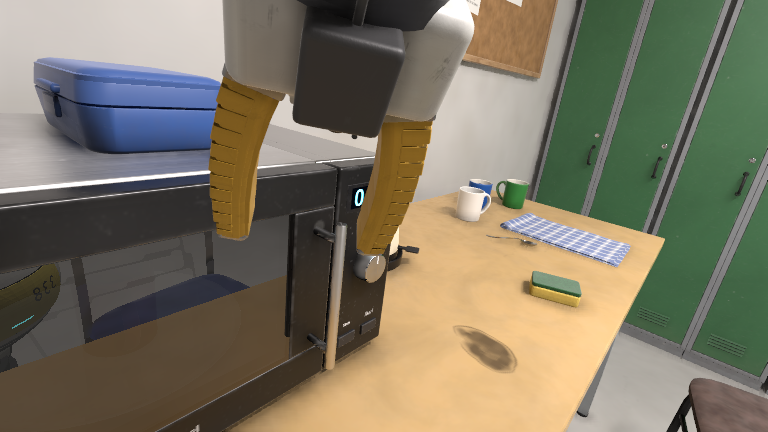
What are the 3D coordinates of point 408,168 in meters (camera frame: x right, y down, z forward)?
(0.013, -0.024, 0.199)

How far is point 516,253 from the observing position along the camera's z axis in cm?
101.5

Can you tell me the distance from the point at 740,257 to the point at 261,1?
2.325 metres

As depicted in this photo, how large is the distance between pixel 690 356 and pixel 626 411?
26.43 inches

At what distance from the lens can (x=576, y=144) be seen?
2103mm

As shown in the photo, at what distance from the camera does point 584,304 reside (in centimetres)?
79.6

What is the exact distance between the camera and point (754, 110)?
5.354 ft

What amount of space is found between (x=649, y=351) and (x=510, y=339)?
1833mm

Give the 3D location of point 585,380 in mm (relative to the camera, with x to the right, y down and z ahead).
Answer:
(300, 245, 575)

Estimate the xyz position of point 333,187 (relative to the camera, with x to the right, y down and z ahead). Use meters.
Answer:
(-0.055, -0.031, 0.424)

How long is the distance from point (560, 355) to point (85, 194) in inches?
25.75

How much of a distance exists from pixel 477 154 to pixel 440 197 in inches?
15.43

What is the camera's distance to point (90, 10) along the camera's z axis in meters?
0.597

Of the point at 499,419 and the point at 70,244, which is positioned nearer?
the point at 70,244

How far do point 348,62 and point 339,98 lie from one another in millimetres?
13

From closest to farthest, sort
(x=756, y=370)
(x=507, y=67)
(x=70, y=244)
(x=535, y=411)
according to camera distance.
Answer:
(x=70, y=244) < (x=535, y=411) < (x=507, y=67) < (x=756, y=370)

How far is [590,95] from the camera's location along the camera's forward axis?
201.9 centimetres

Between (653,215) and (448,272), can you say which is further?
(653,215)

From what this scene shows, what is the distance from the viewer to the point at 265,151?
0.451 metres

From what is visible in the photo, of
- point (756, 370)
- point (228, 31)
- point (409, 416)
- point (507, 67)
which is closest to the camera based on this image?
point (228, 31)

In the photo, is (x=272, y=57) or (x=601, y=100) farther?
(x=601, y=100)

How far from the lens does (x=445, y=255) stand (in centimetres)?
94.9

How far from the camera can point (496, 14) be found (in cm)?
146.1
